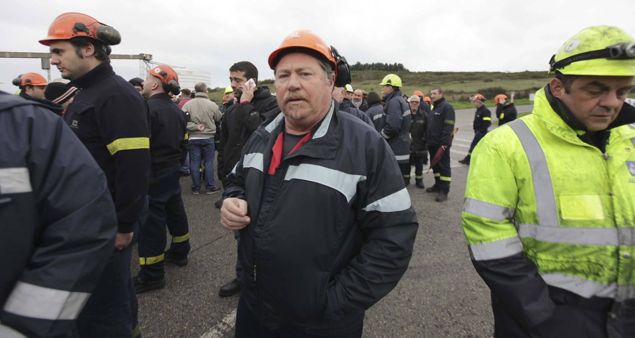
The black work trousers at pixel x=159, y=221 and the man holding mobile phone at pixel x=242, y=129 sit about 3 ft from each other.
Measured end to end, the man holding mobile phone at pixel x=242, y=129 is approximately 6 ft.
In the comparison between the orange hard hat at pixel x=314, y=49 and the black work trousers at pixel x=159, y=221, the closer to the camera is the orange hard hat.
